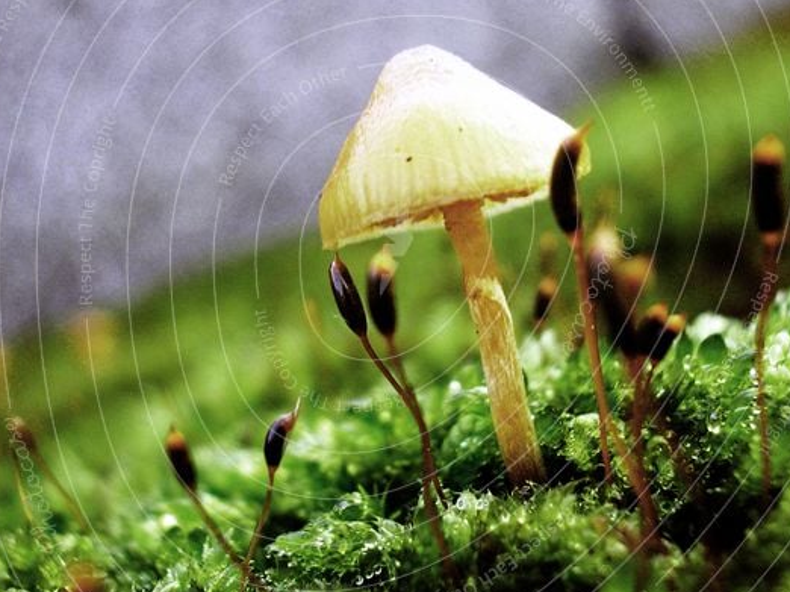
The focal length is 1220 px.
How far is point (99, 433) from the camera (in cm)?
7.7
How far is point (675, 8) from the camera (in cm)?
7.9
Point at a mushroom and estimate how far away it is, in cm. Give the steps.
Position in the image: (453, 188)
Edges: (410, 49), (528, 479)
Size in the image = √((528 - 410)² + (479 - 49)²) = 446 px
Real size ≈ 2.0 cm
Distance from the camera = focal length × real size / size in the image = 1220 × 2.0 / 446 = 5.5 cm
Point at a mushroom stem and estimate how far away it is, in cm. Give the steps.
Position in the image: (497, 344)
Edges: (463, 202), (530, 480)
Size in the image = √((530 - 463)² + (480 - 202)²) = 286 px
Real size ≈ 1.4 cm
Distance from the camera = focal length × real size / size in the image = 1220 × 1.4 / 286 = 6.0 cm
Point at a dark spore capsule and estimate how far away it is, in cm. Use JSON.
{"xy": [768, 185], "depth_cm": 5.3}
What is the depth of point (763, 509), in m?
0.058
